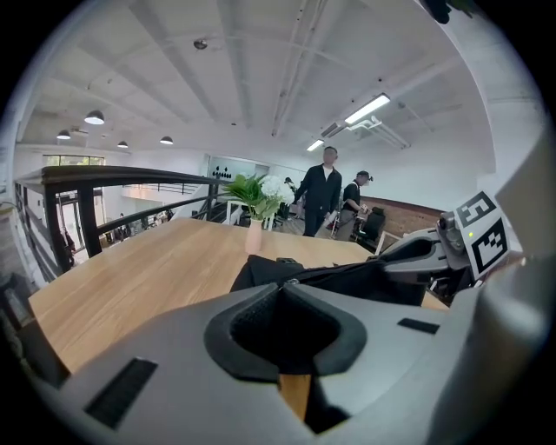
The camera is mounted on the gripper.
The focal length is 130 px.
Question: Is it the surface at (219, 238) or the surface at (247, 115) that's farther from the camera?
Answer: the surface at (247, 115)

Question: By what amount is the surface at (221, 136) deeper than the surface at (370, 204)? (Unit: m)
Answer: 1.41 m

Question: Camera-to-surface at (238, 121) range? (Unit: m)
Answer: 4.18 m

